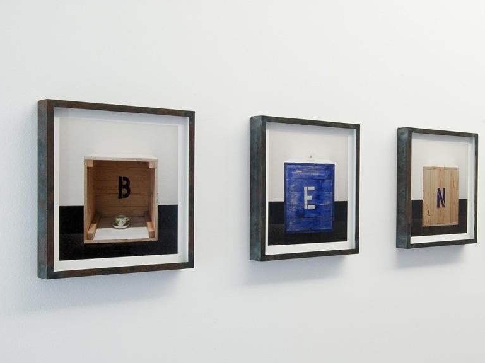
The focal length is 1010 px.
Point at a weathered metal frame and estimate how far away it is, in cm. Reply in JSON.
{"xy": [48, 188], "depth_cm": 227.7}
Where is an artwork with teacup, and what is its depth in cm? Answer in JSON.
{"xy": [115, 188], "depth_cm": 238.4}
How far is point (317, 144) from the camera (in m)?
2.72
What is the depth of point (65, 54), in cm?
234.7
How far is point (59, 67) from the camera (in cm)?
233.9
